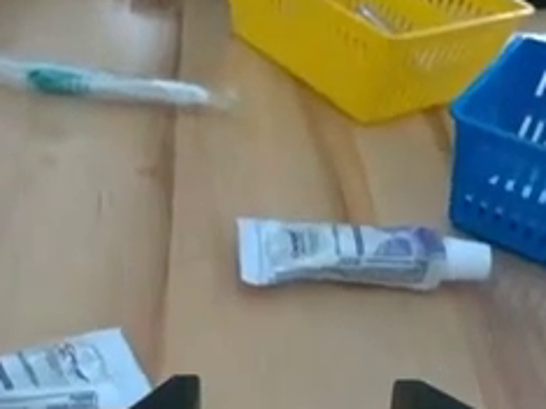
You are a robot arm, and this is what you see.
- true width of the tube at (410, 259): 2.2 cm
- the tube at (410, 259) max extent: 9.9 cm
